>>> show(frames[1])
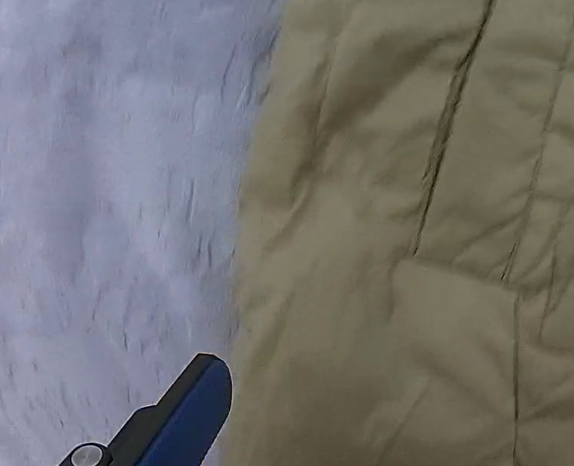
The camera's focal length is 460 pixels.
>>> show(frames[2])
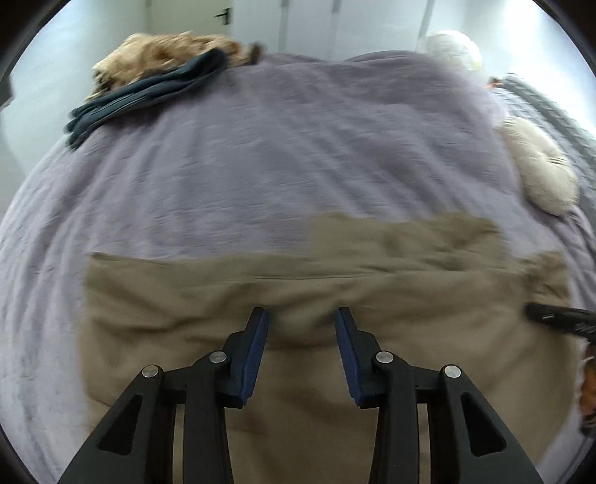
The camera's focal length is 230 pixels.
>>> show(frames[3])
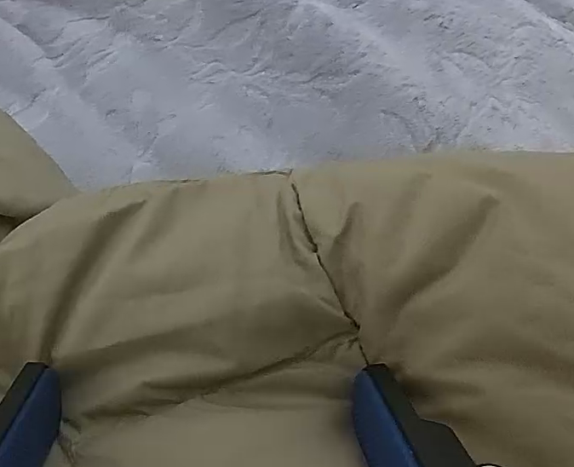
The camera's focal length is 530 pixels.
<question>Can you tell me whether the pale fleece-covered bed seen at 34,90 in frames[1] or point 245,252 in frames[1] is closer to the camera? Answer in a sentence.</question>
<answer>That's point 245,252 in frames[1].</answer>
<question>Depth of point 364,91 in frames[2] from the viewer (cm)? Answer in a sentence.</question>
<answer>It's about 44.0 centimetres away.</answer>
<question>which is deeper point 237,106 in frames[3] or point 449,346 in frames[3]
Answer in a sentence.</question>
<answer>That's point 237,106 in frames[3].</answer>
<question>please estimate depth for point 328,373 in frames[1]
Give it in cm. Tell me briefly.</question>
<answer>Depth: 15.9 centimetres.</answer>
